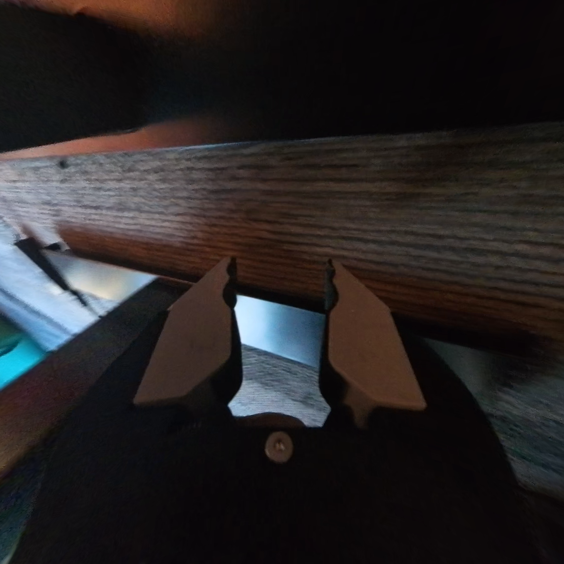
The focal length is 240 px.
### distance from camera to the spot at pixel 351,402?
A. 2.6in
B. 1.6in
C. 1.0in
A.

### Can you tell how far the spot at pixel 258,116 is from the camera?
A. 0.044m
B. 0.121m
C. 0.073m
B.

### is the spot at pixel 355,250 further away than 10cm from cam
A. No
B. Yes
B.

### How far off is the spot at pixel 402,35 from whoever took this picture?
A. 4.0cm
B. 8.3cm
B.

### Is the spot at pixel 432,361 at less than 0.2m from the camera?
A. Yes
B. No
A.

